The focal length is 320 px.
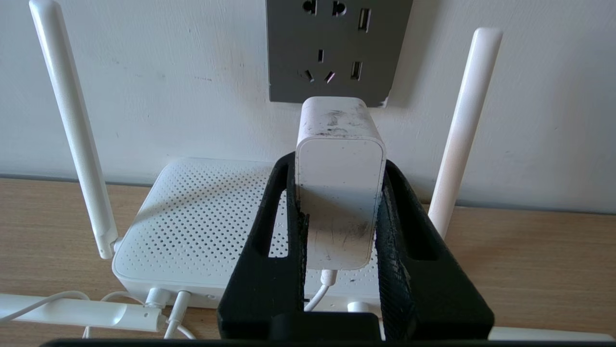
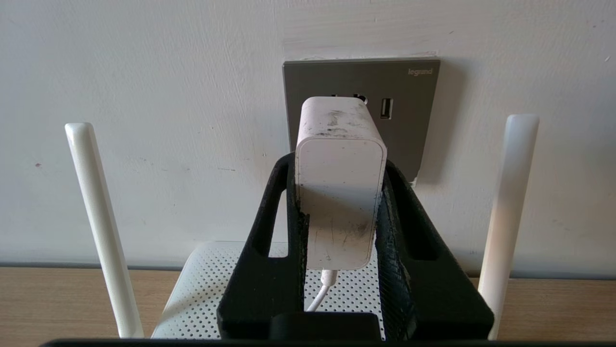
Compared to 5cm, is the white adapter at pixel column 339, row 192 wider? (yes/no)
No

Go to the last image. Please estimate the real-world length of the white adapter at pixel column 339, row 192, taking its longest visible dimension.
It's 7.1cm long.

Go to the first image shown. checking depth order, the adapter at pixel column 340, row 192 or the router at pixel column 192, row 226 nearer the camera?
The adapter is in front.

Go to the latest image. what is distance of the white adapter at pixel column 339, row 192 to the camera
10.9cm or so.

